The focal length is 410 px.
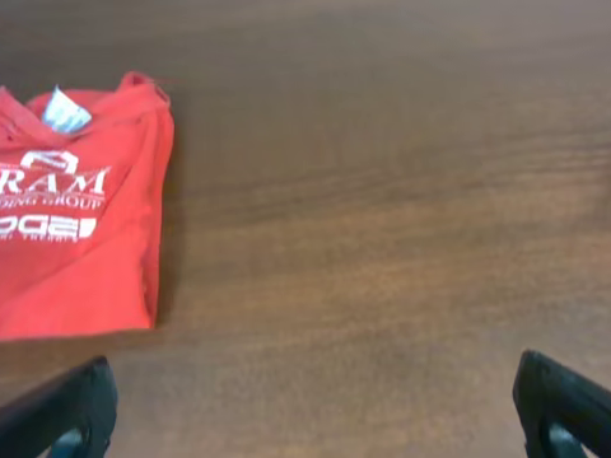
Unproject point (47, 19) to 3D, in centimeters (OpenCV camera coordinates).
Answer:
(-31.5, -25.6, 51.1)

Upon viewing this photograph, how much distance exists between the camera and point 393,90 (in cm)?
39.6

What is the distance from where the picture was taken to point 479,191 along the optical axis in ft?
1.07

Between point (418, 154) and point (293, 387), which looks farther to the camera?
point (418, 154)

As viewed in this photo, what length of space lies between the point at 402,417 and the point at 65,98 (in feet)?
1.14

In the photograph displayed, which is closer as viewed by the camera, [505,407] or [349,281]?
[505,407]

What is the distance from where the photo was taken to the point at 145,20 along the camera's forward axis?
1.616 ft

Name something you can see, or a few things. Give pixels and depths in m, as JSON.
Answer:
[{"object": "orange-red T-shirt", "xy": [38, 229], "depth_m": 0.286}]

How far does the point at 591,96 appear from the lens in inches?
14.64

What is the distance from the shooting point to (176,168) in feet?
1.20

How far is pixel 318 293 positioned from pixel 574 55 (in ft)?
1.18

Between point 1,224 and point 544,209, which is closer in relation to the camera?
point 1,224

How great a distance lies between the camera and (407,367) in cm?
25.9

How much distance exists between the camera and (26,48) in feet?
1.58

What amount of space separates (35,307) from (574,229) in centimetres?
37.8

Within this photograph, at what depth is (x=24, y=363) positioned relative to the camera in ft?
0.92

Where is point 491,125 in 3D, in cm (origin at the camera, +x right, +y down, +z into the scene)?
(16.6, -9.3, 36.2)

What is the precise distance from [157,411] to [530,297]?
0.26 m
